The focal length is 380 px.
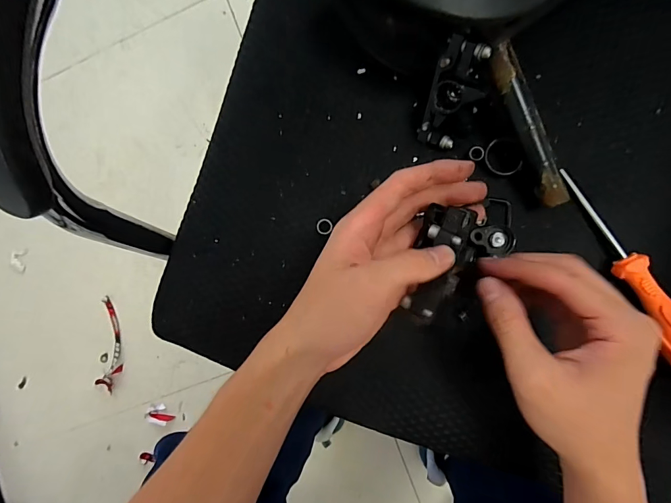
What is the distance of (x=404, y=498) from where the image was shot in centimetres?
77.4

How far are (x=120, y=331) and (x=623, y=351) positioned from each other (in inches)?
36.89

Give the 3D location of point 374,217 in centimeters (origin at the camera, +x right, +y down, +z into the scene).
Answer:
(2.3, -2.0, 22.9)

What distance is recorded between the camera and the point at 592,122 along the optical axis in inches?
12.52

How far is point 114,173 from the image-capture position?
0.899 meters

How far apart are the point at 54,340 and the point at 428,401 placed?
37.60 inches

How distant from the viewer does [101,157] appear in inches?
35.24

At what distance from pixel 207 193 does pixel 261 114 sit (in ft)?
0.298

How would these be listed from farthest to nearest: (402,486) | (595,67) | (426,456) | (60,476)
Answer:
(60,476)
(402,486)
(426,456)
(595,67)

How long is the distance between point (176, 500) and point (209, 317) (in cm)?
15.8

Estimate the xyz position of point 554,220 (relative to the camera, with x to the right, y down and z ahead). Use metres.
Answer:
(0.181, -0.025, 0.317)

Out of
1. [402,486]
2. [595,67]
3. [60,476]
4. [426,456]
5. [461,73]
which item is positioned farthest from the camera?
[60,476]

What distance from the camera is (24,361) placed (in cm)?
92.0

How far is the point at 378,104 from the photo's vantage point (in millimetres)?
345

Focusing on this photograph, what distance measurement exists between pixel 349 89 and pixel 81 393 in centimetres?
93.1

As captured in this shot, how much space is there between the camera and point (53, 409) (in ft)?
2.979

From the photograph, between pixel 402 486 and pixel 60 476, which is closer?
pixel 402 486

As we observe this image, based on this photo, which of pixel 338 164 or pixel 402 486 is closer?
pixel 338 164

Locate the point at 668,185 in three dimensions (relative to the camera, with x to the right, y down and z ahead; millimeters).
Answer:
(268, -53, 307)

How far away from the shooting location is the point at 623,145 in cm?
31.3

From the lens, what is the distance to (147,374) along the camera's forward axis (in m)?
0.863

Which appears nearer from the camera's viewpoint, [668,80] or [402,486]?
[668,80]

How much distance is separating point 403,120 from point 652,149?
202 millimetres
